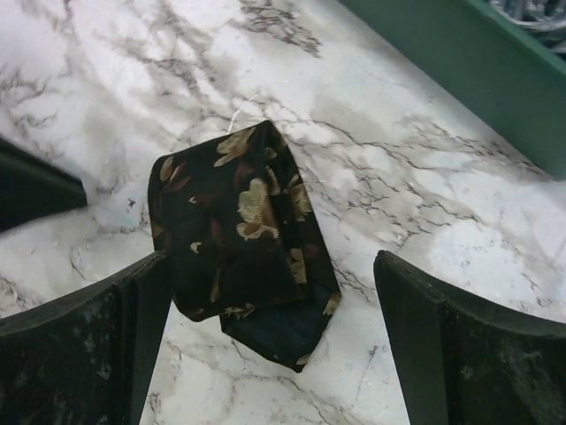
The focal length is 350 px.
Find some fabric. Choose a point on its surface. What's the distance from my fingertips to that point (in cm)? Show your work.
Where the fingertips would meet: pixel (272, 260), depth ≈ 14.9 cm
Fabric: pixel (234, 220), depth ≈ 16.6 cm
Ahead = object depth − fingertip depth = 16.6 − 14.9 = 1.7 cm
Right of the fingertips ≈ -1.9 cm
Down from the fingertips ≈ -1.7 cm
Straight-line distance = √(ahead² + right² + down²) = √(1.7² + (-1.9)² + (-1.7)²) = 3.1 cm
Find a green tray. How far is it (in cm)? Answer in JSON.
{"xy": [482, 57], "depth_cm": 17.2}
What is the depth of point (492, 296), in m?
0.21
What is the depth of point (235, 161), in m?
0.18
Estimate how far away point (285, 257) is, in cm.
16.8
